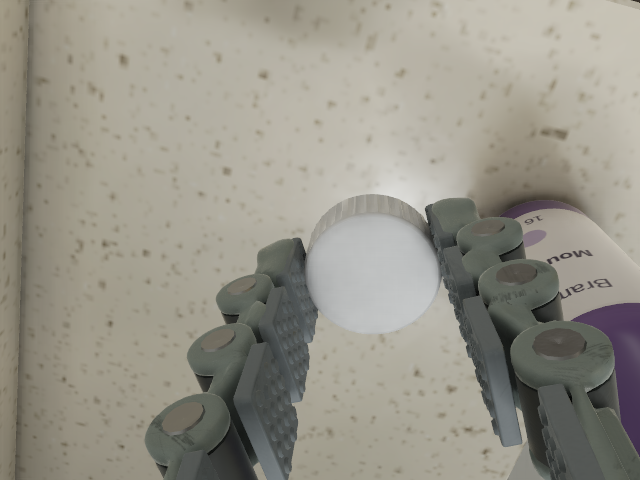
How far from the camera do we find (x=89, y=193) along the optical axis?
1.049 feet

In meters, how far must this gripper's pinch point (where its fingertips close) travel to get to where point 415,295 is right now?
0.015

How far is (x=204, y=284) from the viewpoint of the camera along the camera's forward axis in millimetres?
338

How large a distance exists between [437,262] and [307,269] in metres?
0.035

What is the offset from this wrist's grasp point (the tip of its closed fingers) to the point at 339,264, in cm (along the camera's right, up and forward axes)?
(-0.8, 0.5, 0.5)

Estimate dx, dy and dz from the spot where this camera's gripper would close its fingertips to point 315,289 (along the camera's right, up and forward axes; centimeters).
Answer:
(-1.5, -0.2, 0.9)

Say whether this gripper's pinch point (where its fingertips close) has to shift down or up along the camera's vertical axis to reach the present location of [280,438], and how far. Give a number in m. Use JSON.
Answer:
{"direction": "down", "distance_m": 0.027}

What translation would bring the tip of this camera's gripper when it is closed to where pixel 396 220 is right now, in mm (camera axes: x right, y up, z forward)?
(6, 17, -1)

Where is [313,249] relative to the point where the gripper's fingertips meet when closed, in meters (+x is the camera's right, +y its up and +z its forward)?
(-0.016, 0.009, 0.004)

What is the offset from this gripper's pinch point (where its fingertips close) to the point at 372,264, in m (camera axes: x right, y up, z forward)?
(0.001, 0.005, 0.005)

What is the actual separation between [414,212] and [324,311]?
38mm

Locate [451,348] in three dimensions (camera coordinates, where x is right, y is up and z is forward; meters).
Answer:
(0.080, -0.066, 0.343)

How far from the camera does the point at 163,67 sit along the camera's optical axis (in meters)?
0.289

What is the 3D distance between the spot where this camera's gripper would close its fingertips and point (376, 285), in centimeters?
0.7

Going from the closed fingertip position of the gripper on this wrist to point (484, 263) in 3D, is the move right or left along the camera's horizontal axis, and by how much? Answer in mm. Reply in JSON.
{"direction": "right", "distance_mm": 21}

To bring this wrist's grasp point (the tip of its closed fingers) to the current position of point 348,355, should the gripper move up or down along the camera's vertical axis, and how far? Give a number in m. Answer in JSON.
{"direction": "down", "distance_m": 0.060}

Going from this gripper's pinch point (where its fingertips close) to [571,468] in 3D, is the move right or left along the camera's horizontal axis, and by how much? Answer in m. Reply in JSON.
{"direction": "right", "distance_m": 0.017}

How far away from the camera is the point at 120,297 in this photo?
346mm

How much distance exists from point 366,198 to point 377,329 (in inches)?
1.48

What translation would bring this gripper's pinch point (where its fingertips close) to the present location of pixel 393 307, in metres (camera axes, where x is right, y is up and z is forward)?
(0.007, -0.007, 0.009)
